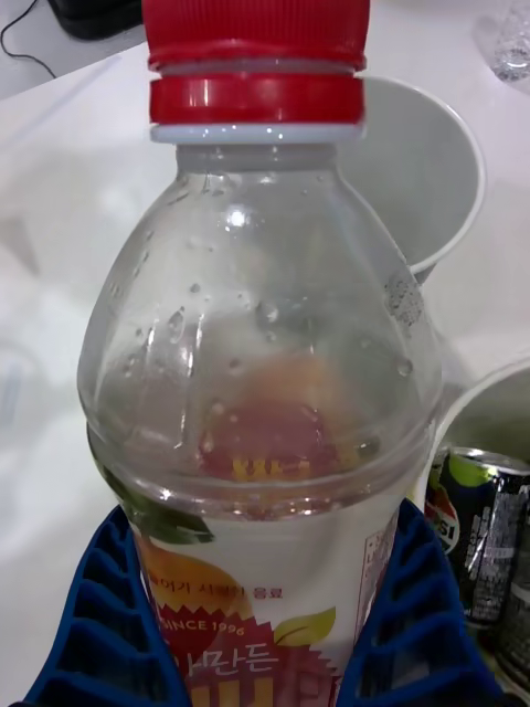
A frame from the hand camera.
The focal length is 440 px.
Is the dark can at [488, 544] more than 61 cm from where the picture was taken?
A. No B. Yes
A. No
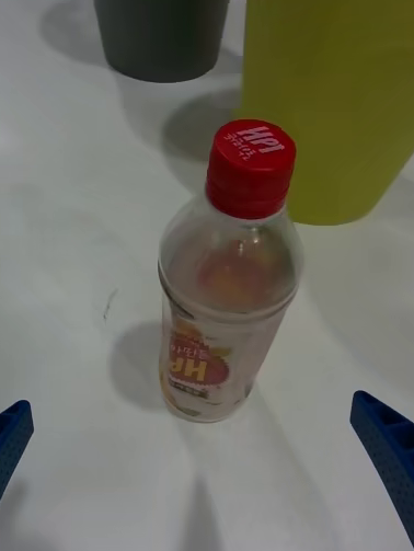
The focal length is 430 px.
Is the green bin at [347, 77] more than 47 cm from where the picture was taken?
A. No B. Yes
A. No
